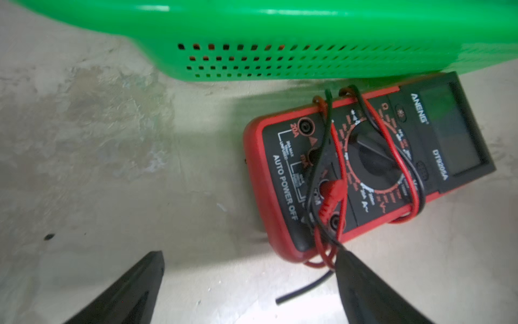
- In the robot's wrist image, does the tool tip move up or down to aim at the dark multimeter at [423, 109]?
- To be aimed dead at the dark multimeter at [423, 109], I should move in my camera view up.
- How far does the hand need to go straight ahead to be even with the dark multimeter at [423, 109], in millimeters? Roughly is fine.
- The approach-axis offset between the TCP and the dark multimeter at [423, 109] is 68 mm.
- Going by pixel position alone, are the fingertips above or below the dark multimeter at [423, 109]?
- In the image, the fingertips are below the dark multimeter at [423, 109].
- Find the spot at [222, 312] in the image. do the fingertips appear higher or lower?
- In the image, the fingertips appear higher than the spot at [222, 312].
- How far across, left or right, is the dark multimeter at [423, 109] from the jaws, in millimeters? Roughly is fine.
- The left/right displacement of the dark multimeter at [423, 109] relative to the tool tip is 125 mm right.
